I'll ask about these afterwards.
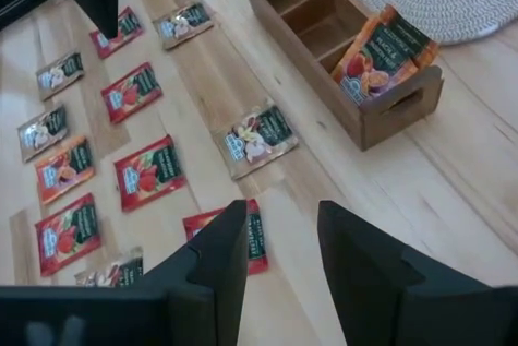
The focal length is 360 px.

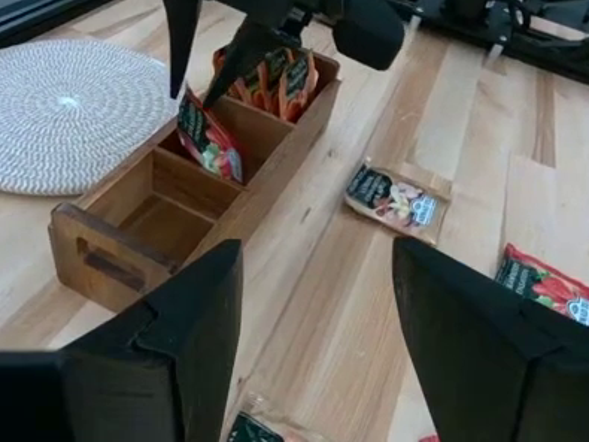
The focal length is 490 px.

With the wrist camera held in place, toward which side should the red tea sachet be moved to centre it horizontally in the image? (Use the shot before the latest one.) right
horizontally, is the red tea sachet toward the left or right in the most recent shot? right
